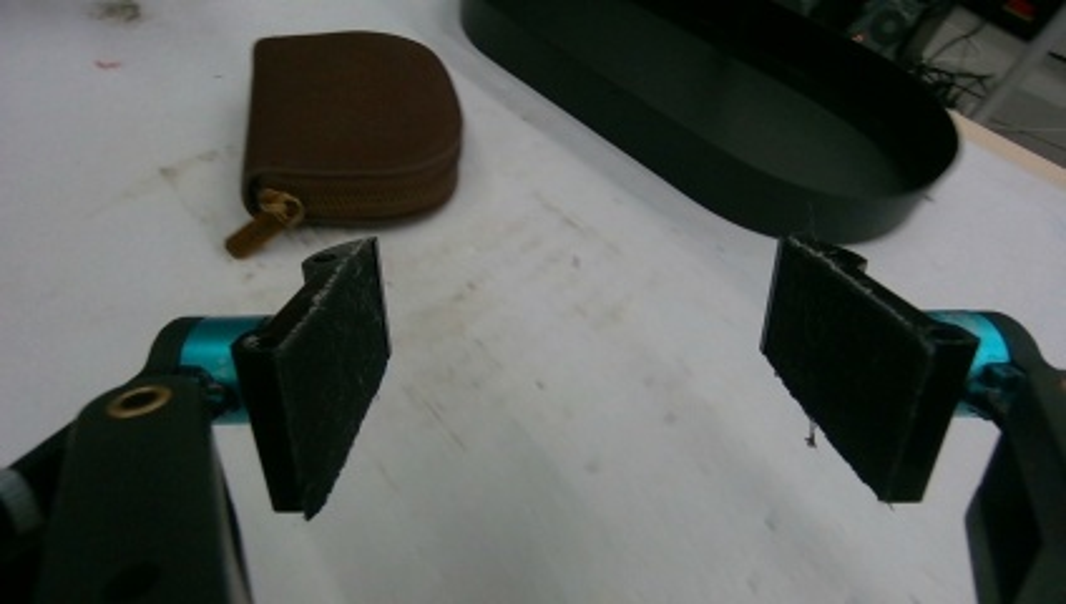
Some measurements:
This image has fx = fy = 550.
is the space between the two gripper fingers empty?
Yes, nothing is held between the fingers.
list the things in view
brown zip case, black oval tray, gripper fingers, white tabletop, some cables in the background
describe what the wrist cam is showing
An open two-finger gripper is over a scuffed white tabletop, with a brown zippered case and a black oval tray on the table beyond it.
How wide is the pouch @ (345, 119) from the gripper's point of view? A rough figure will do.
about 3 inches
depth of the pouch @ (345, 119)
A rough figure will do.
about 8 inches
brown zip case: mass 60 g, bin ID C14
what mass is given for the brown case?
60 g
